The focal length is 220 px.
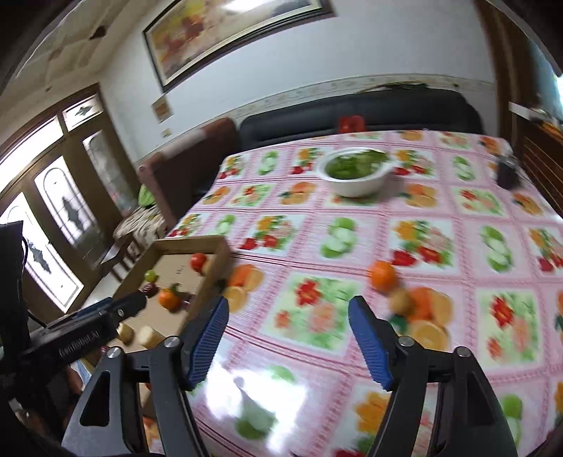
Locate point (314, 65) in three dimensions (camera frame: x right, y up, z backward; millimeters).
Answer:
(204, 1345, -1231)

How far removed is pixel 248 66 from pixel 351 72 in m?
0.857

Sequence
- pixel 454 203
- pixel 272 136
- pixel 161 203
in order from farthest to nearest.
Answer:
pixel 272 136 > pixel 161 203 > pixel 454 203

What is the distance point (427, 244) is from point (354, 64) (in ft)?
5.238

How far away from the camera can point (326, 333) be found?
0.213 meters

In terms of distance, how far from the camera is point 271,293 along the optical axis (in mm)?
277

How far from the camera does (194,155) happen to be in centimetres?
141.9

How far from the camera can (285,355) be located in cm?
20.6

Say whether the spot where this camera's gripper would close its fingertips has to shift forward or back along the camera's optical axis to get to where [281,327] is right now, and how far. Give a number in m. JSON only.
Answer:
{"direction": "forward", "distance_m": 0.105}

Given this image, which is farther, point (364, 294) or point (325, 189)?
point (325, 189)

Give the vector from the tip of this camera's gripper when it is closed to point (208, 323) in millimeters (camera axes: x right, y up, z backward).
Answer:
(-37, -1, 39)

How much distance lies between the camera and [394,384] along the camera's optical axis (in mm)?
57

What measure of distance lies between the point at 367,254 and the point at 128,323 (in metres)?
0.405

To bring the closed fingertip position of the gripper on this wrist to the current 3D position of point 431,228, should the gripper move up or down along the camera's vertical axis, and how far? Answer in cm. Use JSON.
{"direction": "up", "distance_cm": 5.7}

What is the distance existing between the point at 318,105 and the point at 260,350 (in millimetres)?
1562

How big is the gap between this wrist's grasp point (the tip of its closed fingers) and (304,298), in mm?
133

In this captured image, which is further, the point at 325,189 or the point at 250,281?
the point at 325,189

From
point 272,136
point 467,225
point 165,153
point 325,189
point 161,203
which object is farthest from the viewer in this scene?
point 272,136

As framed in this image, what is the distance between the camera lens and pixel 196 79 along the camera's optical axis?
1.535 meters

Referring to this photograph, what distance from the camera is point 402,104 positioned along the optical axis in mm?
1044

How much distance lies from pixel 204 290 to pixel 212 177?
143.3 centimetres

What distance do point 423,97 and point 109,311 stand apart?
1.656 metres

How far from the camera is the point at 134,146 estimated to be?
8.054 feet

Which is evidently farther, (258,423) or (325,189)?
(325,189)

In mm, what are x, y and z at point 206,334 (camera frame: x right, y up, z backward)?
(-36, -41, -85)

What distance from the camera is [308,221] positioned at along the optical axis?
36.6 cm

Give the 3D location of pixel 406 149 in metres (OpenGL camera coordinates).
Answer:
(0.278, 0.217, -0.419)
